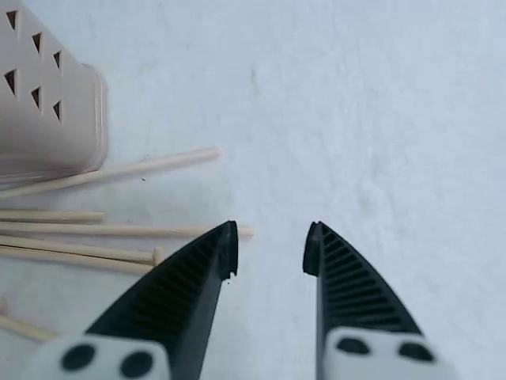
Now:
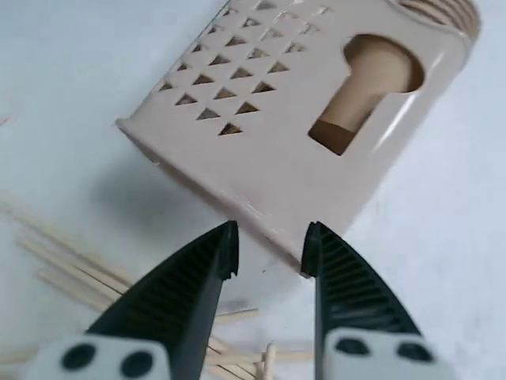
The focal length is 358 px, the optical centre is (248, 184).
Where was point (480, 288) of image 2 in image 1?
[373, 135]
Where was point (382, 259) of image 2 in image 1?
[267, 134]
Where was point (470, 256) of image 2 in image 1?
[356, 106]
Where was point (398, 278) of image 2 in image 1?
[286, 149]
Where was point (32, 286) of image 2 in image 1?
out of view
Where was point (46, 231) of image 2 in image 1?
out of view
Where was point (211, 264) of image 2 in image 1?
on the gripper
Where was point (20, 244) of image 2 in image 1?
out of view
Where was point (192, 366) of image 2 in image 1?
on the gripper
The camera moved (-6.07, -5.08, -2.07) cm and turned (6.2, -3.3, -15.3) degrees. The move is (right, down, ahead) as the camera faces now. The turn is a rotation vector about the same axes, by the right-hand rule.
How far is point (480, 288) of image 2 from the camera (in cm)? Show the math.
Same point in image 1: (373, 135)
Lens distortion: small
With the camera's turn undone = (373, 135) rotated by (-6.2, 3.3, 15.3) degrees = (399, 211)
Shift in x = 399 - 480 = -81 px
Pixels from centre = 399 - 248 = 151 px
Depth = (focal length · move right - pixels from centre · move ahead) / shift = (358 · (-6.07) - 151 · (-2.07)) / (-81) = (-2173.06 - (-312.57)) / (-81) = -1860.49 / (-81) = 23.0 cm
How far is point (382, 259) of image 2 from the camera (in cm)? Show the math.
Same point in image 1: (267, 134)
Lens distortion: small
With the camera's turn undone = (267, 134) rotated by (-6.2, 3.3, 15.3) degrees = (295, 182)
Shift in x = 295 - 382 = -87 px
Pixels from centre = 295 - 248 = 47 px
Depth = (focal length · move right - pixels from centre · move ahead) / shift = (358 · (-6.07) - 47 · (-2.07)) / (-87) = (-2173.06 - (-97.29)) / (-87) = -2075.77 / (-87) = 23.9 cm
